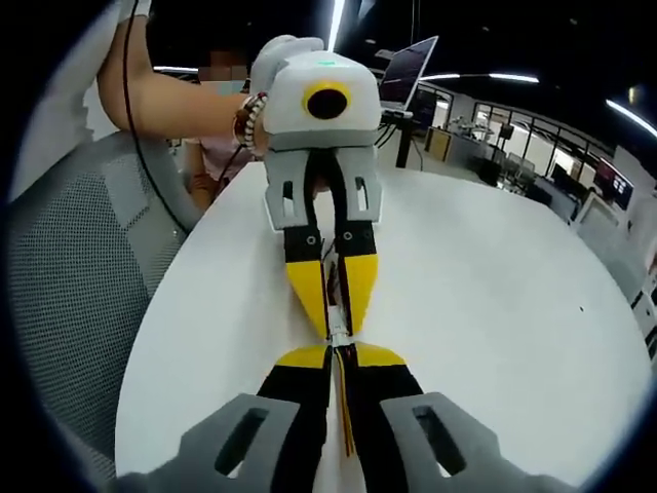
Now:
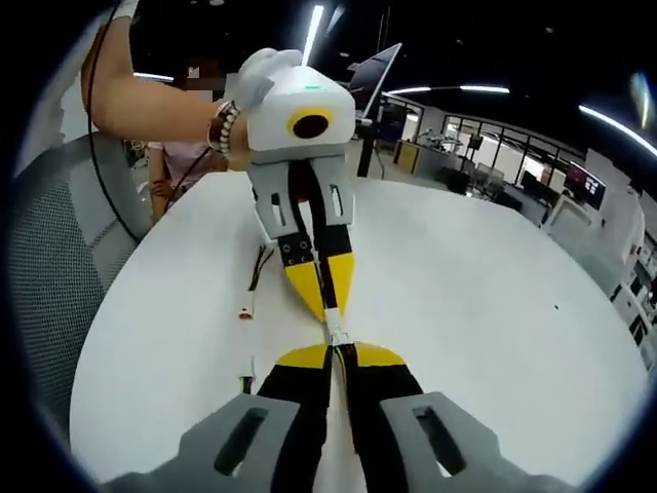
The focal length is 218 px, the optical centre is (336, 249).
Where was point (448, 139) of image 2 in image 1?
[478, 127]
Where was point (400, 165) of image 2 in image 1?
[432, 153]
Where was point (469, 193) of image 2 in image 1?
[500, 183]
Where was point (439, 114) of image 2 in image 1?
[469, 101]
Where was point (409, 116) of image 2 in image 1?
[438, 103]
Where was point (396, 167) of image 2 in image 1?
[428, 155]
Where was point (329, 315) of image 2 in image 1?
moved
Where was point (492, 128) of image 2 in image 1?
[522, 118]
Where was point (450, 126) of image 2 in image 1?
[480, 114]
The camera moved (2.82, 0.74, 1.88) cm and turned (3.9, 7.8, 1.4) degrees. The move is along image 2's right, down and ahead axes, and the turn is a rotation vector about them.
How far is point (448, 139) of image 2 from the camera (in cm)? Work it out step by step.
Match in image 1: (478, 127)
Lens distortion: too large to triangulate
Depth ~ 440.7 cm
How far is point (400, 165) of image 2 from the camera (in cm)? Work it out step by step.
Match in image 1: (432, 153)
Lens distortion: too large to triangulate
Depth ~ 483.3 cm
